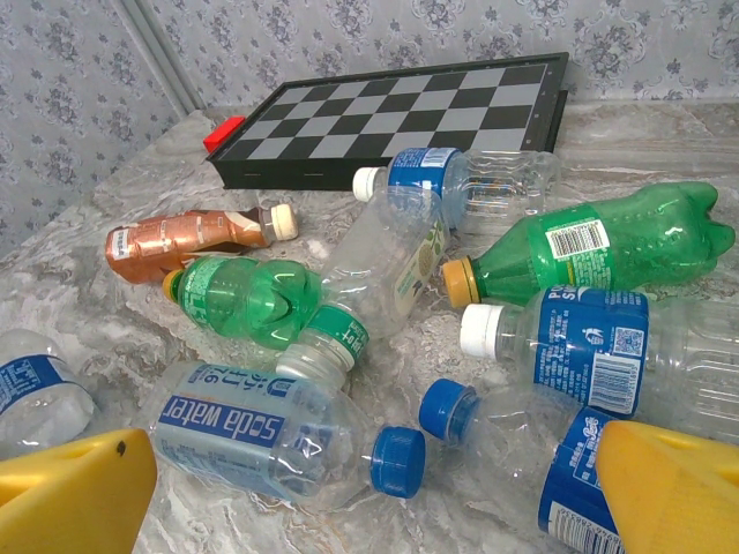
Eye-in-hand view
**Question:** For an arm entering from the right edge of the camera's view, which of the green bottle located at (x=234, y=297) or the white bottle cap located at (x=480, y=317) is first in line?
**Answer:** The white bottle cap.

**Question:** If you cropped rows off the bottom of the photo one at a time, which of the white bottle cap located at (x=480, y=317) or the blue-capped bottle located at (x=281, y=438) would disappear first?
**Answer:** The blue-capped bottle.

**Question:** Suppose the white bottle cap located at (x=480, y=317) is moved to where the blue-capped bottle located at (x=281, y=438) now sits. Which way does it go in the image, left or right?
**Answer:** Left.

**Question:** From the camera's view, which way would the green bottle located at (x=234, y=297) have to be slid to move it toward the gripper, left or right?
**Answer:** Right.

